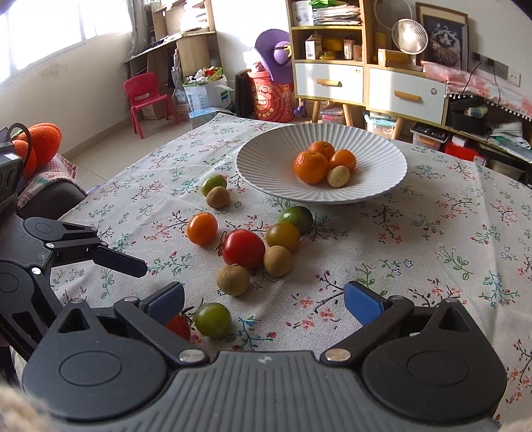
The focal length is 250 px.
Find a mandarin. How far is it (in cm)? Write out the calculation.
Pixel: (311, 165)
Edge pixels: (293, 164), (328, 170)
Span in the image = sqrt((328 - 293)**2 + (170 - 164)**2) = 36 px
Real span ~ 4.2 cm
Depth = focal length * real span / span in the image = 250 * 4.2 / 36 = 29.2 cm
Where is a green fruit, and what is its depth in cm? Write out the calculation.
Pixel: (300, 216)
Edge pixels: (285, 210), (312, 225)
Span in the image = sqrt((312 - 285)**2 + (225 - 210)**2) = 31 px
Real span ~ 3.0 cm
Depth = focal length * real span / span in the image = 250 * 3.0 / 31 = 24.2 cm
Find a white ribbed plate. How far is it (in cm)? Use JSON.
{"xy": [265, 161], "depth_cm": 31.1}
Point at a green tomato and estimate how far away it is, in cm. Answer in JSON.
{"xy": [213, 317], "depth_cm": 16.2}
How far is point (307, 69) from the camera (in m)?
1.04
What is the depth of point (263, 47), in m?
1.08
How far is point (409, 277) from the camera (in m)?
0.18
